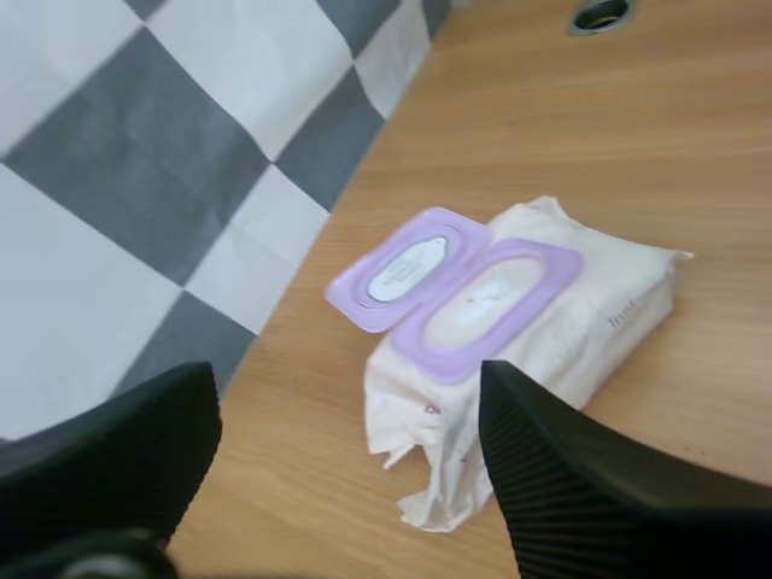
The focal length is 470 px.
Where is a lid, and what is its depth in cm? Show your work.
Location: (414, 265)
Opposite edges: (347, 317), (471, 220)
Apparent span = √((471 − 347)² + (317 − 220)²) = 157 px
Actual span ≈ 10.9 cm
Depth = focal length × actual span / apparent span = 470 × 10.9 / 157 = 32.6 cm
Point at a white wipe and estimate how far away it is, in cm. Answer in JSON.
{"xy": [618, 300], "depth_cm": 24.1}
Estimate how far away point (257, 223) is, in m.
0.460
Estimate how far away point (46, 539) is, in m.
0.066
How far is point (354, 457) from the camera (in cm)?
33.1
